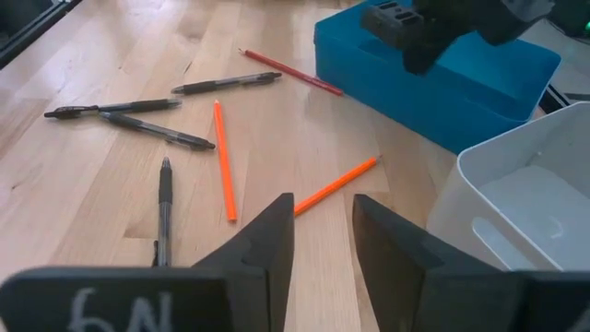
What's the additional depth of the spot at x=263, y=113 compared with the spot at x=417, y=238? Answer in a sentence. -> How much farther the spot at x=263, y=113 is than the spot at x=417, y=238 from the camera: 28.5 centimetres.
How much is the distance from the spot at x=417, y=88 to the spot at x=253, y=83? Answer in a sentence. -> The 3D distance between the spot at x=417, y=88 and the spot at x=253, y=83 comes to 20.3 centimetres.
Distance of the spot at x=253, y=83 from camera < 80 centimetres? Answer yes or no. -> Yes
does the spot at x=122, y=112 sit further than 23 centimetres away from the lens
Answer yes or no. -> Yes
